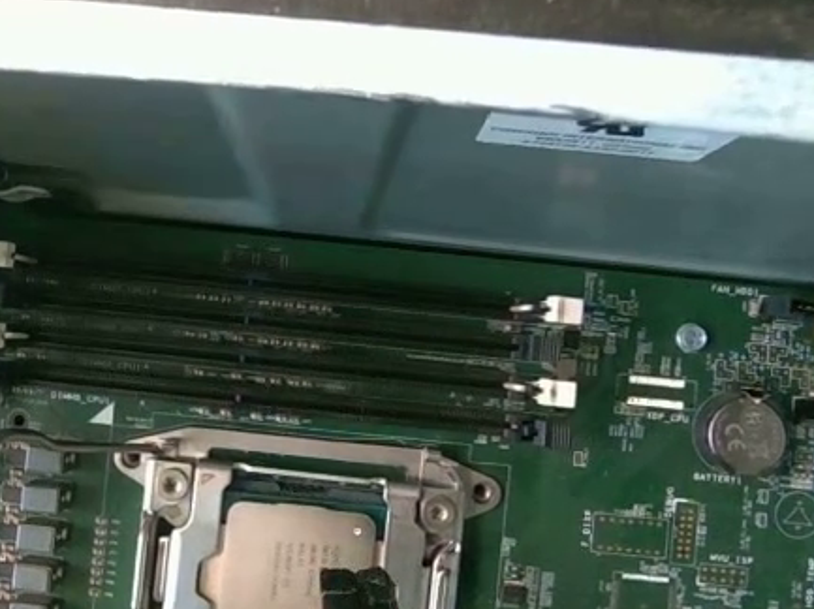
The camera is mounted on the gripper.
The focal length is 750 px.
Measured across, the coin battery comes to 0.9 inches.
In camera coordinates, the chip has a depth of 7.4 inches.
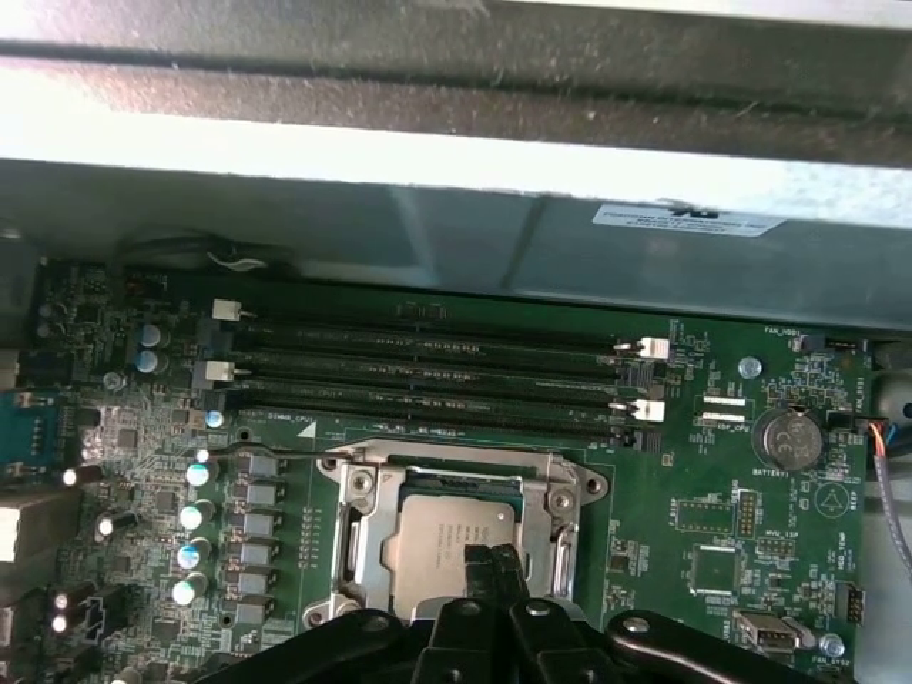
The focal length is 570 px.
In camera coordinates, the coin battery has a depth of 7.6 inches.
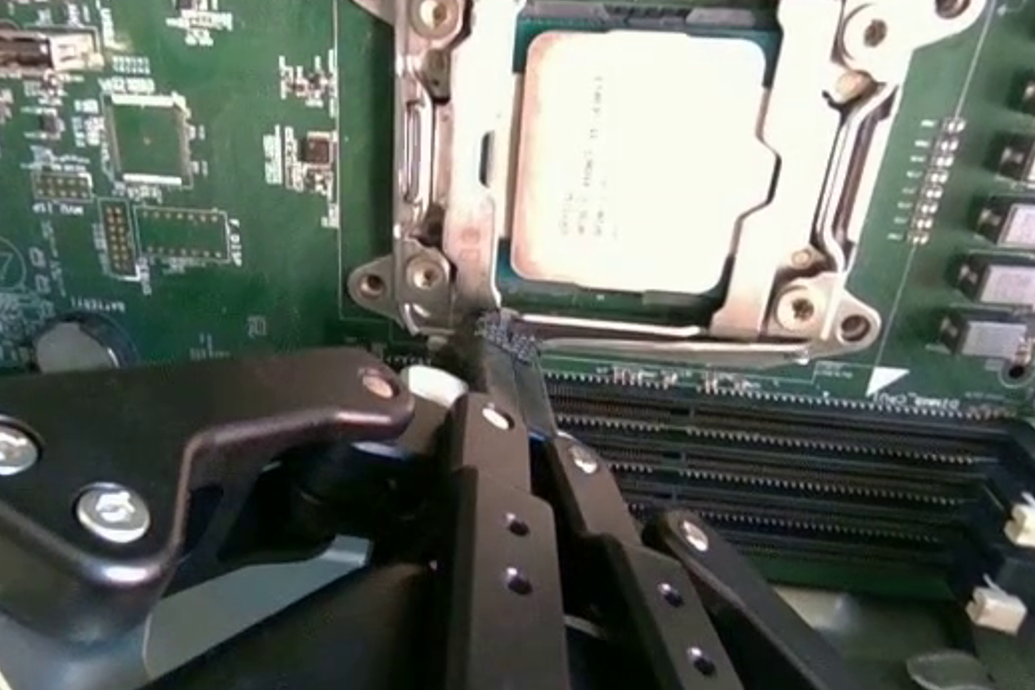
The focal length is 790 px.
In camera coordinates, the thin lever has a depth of 5.2 inches.
